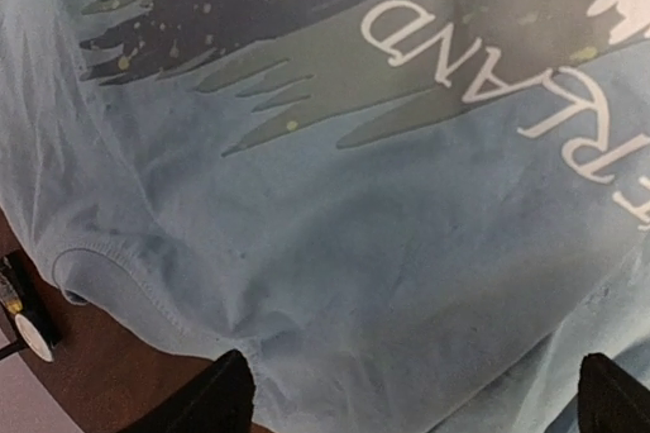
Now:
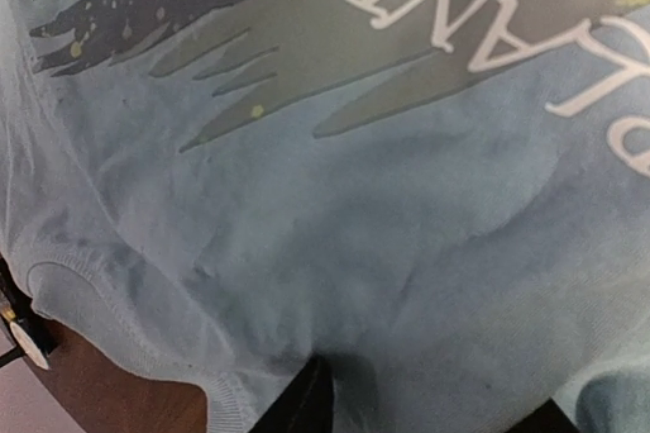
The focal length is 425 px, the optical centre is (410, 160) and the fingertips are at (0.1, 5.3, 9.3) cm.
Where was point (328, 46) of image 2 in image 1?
[354, 77]
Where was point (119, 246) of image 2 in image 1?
[151, 237]
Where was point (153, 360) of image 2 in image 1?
[181, 335]
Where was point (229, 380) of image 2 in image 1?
[253, 349]
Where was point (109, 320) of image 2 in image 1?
[141, 301]
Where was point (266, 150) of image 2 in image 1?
[296, 156]
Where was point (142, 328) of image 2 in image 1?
[175, 307]
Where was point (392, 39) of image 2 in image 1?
[405, 75]
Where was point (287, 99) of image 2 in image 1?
[318, 117]
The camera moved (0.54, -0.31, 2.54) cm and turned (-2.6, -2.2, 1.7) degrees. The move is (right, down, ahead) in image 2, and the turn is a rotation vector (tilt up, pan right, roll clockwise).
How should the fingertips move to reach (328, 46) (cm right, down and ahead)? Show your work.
In image 1: (354, 77)
Lens distortion: small
Without the rotation = (354, 77) rotated by (2.6, 2.2, -1.7) degrees = (367, 59)
Disparity in x = 367 - 328 = 39 px
Pixels from centre = 367 - 410 = -43 px
Depth = (focal length * move right - pixels from centre * move ahead) / disparity = (425 * 0.54 - (-43) * 2.54) / 39 = (229.5 - (-109.22)) / 39 = 338.72 / 39 = 8.7 cm
Right of the camera = (x - centre x) * depth / focal length = (328 - 410) * 8.7 / 425 = -1.7 cm
Down from the camera = (y - centre y) * depth / focal length = (46 - 160) * 8.7 / 425 = -2.3 cm
From the fingertips = (right, down, depth) - fingertips = (-1.7, -2.3, 8.7) - (0.1, 5.3, 9.3) = (-1.8, -7.6, -0.6) cm
Between the fingers? no
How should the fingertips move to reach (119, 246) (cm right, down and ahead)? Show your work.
In image 1: (151, 237)
Lens distortion: too large to triangulate
Estimated depth ~ 10.5 cm
Right of the camera ~ -8.7 cm
Down from the camera ~ 2.5 cm
From the fingertips = (right, down, depth) - fingertips = (-8.7, 2.5, 10.5) - (0.1, 5.3, 9.3) = (-8.8, -2.8, 1.2) cm
Between the fingers? no
